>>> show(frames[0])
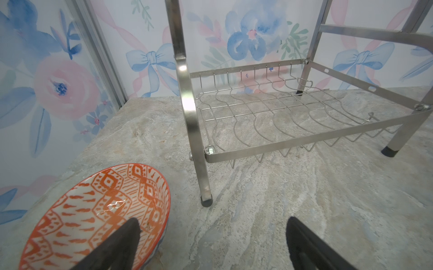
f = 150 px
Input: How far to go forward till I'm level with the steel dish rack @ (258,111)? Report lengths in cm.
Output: 28.5 centimeters
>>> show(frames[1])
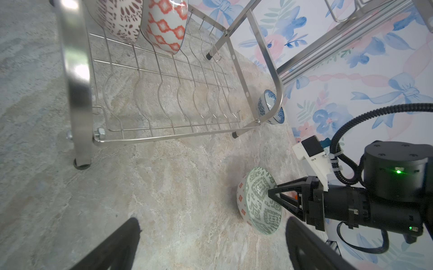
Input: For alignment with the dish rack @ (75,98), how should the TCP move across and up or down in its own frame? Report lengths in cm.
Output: Left by 8.2 centimeters and up by 6.7 centimeters
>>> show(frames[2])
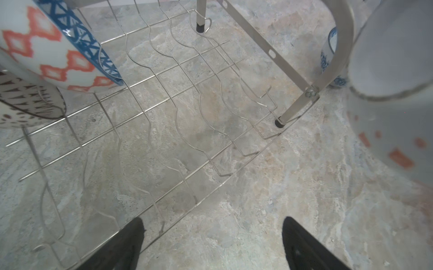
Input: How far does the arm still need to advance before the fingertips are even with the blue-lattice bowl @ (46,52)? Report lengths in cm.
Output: 5.5 centimeters
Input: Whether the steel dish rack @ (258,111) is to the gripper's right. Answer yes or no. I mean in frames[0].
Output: Yes
